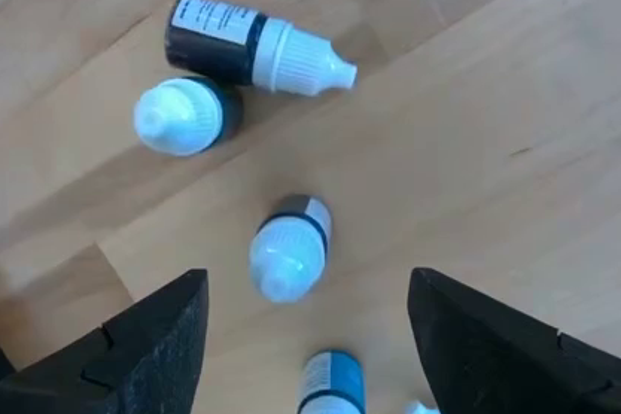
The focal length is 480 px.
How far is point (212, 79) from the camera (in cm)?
12.5
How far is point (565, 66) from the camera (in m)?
0.121
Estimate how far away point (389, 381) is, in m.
0.150
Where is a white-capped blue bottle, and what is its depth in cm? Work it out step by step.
Location: (292, 240)
Edges: (252, 242), (326, 254)
Size in pixels = sqrt((326 - 252)^2 + (254 - 242)^2) = 75 px
Physical size: about 1.9 cm
Depth = focal length * physical size / size in pixels = 480 * 1.9 / 75 = 12.2 cm
